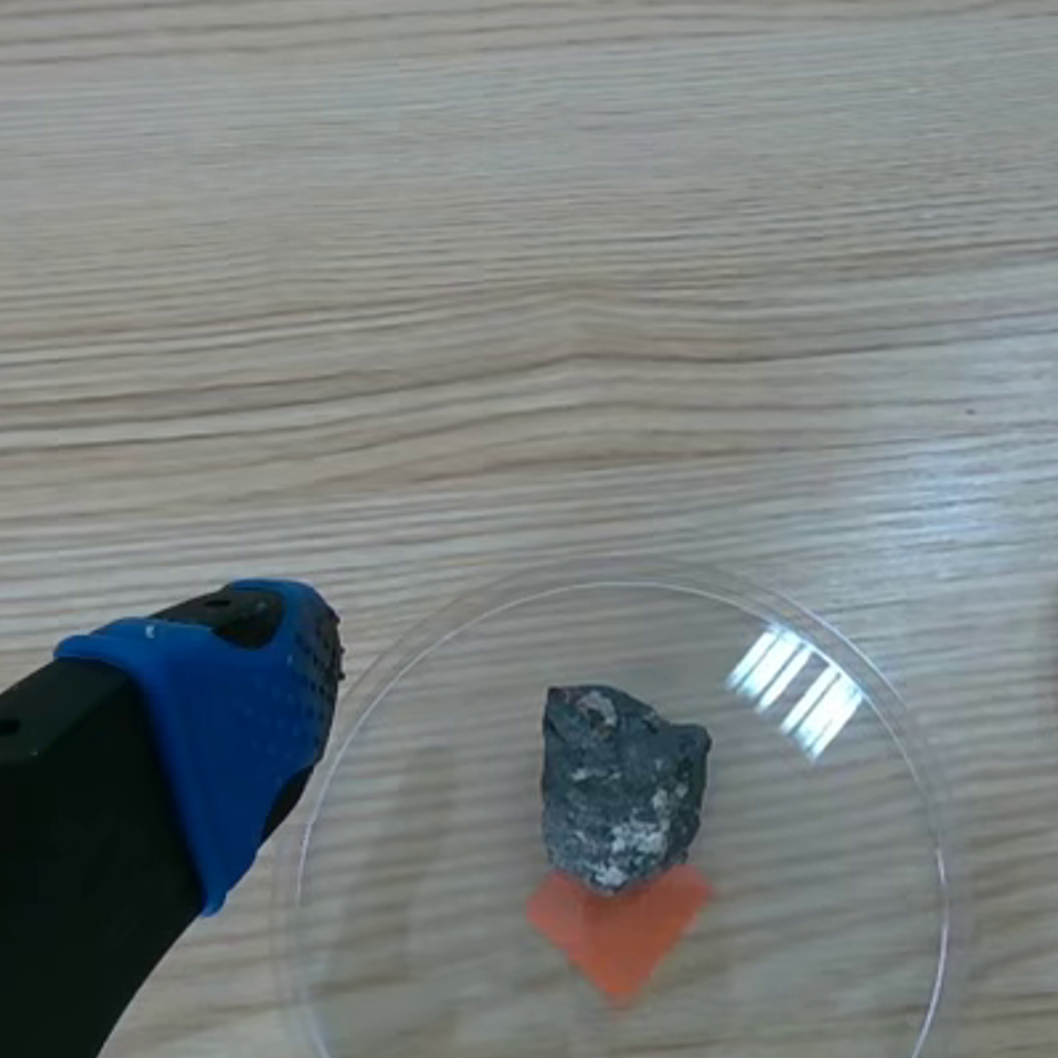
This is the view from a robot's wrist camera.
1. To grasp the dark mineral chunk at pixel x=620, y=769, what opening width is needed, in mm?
22 mm
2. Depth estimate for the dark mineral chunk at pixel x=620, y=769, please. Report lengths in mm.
141 mm
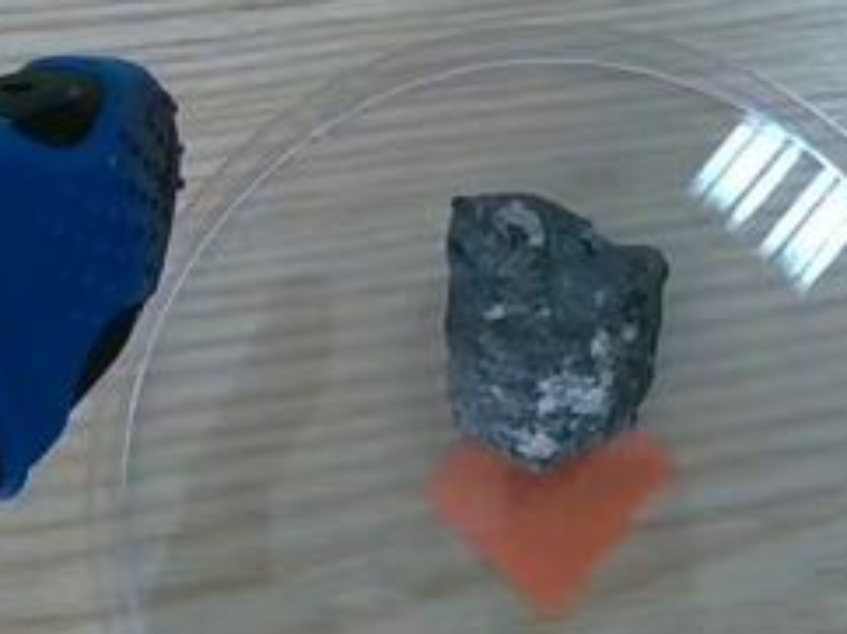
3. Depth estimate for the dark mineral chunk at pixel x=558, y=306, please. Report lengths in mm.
141 mm
